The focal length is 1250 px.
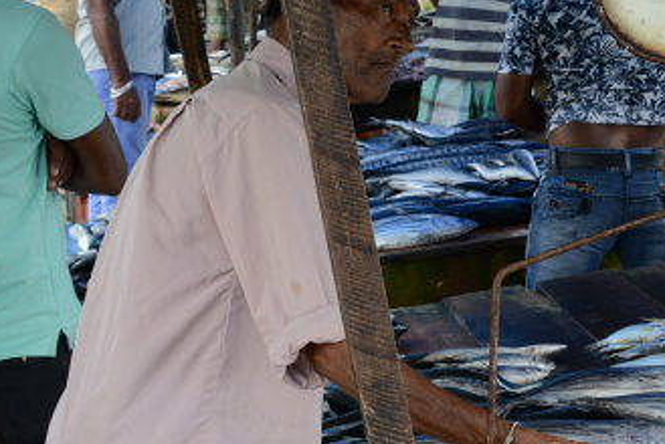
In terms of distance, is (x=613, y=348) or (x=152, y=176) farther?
(x=613, y=348)

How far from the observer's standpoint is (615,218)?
4359mm

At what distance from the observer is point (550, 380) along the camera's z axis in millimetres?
3370

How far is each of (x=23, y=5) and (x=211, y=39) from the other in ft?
34.1

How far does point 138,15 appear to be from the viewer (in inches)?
268

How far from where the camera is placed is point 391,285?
5.32 m

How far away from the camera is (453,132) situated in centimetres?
676

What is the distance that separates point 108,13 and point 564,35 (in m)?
3.08

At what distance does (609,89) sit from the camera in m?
4.27

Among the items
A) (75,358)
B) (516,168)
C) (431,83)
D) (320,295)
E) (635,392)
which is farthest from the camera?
(431,83)

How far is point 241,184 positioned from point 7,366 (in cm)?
113

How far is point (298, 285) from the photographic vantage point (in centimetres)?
183

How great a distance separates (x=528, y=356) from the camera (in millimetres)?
3660

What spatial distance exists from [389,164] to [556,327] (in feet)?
7.82

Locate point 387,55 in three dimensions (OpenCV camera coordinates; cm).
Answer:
(9, -27, 208)

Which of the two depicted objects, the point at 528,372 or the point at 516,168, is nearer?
the point at 528,372

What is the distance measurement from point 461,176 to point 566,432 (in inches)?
123

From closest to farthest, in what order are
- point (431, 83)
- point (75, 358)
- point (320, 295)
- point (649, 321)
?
point (320, 295) → point (75, 358) → point (649, 321) → point (431, 83)

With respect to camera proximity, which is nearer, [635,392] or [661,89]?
[635,392]

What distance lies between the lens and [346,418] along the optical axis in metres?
3.66

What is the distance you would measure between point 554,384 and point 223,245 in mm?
1558

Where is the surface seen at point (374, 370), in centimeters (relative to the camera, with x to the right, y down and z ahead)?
(5, 19, 160)

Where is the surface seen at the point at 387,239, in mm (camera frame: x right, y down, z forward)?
(231, 73, 5262)
